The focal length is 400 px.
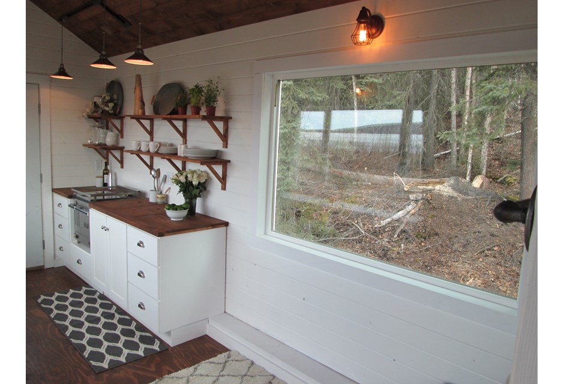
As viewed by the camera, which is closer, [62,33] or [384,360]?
[384,360]

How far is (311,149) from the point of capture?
2760 mm

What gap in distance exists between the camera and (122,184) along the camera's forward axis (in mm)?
4734

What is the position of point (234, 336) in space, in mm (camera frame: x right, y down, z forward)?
(-360, 1088, 2998)

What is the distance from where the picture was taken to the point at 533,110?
1.77 meters

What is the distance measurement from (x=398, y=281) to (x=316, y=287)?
2.01ft

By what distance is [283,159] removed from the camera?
2949 mm

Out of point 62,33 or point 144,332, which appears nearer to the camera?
point 144,332

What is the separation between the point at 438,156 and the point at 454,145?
0.33 feet

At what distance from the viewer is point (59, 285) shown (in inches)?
162

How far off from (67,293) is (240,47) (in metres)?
2.91

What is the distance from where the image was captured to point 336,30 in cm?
237

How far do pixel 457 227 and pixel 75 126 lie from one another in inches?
176

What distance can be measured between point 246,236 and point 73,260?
2428 millimetres

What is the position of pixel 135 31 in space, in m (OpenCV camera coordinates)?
(-1.44, -1.58, 3.90)

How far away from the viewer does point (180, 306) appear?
3.04 metres

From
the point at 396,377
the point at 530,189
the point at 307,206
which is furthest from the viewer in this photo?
the point at 307,206

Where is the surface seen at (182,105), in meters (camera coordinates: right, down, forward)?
(-0.88, -0.76, 3.49)

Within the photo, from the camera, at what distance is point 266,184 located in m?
3.00

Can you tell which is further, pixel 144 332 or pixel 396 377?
pixel 144 332

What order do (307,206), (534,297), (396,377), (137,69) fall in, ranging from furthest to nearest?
1. (137,69)
2. (307,206)
3. (396,377)
4. (534,297)

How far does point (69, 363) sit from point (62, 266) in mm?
2315

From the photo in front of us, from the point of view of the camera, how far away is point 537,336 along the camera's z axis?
17.4 inches
